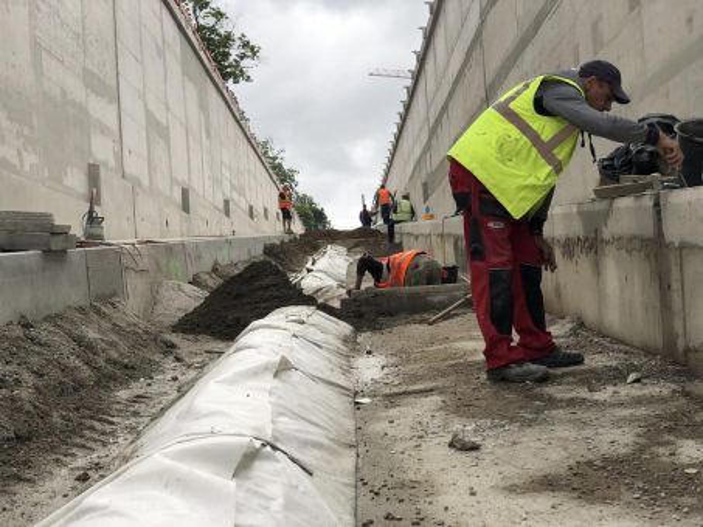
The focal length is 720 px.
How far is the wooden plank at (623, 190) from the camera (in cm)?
450.8
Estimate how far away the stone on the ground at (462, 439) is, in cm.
313.1
